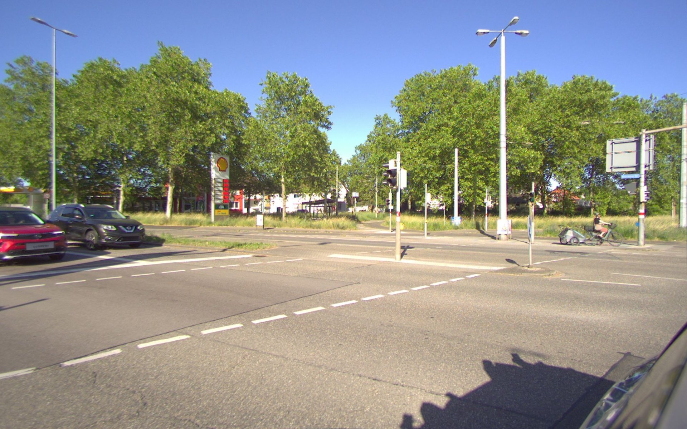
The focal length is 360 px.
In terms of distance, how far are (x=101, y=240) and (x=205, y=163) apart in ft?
94.9

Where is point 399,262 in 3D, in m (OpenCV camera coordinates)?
(1.79, 1.48, 10.43)

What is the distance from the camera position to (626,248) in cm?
1630

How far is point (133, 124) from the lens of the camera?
30.9 m

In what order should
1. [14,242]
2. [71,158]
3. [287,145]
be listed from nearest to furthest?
[14,242] → [287,145] → [71,158]

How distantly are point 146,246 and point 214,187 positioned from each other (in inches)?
837

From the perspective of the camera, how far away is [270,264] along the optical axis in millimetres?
10242

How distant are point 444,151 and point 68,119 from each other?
38.8 metres

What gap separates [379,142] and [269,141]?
18.8 metres

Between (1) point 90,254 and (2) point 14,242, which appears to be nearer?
(2) point 14,242

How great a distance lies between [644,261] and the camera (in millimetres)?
11426

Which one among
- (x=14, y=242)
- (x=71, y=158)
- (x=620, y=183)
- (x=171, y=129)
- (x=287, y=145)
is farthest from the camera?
(x=620, y=183)

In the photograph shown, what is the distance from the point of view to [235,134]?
3695 cm

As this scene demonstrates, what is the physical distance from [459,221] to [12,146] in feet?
152

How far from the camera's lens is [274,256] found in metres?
11.9

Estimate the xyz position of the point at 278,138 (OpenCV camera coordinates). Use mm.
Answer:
(-5302, -6128, 31376)

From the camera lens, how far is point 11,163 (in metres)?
41.5

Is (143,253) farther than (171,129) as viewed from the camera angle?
No

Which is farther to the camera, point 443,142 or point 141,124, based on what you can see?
point 443,142

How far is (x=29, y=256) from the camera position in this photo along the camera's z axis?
9.67m

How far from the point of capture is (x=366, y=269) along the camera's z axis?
939 cm

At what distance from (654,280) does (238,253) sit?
37.9 feet

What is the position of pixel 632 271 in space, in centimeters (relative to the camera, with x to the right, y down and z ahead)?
(773, 154, 937)
